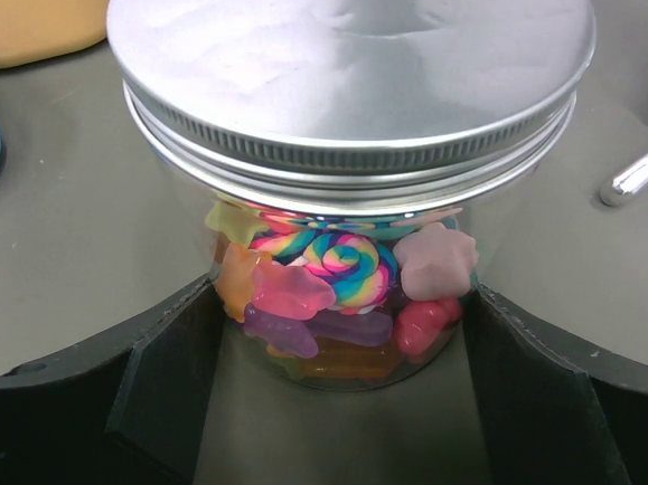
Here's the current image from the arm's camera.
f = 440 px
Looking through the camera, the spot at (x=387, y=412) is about 13.0 cm away.
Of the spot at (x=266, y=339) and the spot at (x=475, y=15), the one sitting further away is the spot at (x=266, y=339).
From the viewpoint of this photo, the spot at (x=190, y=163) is 7.7 cm away.
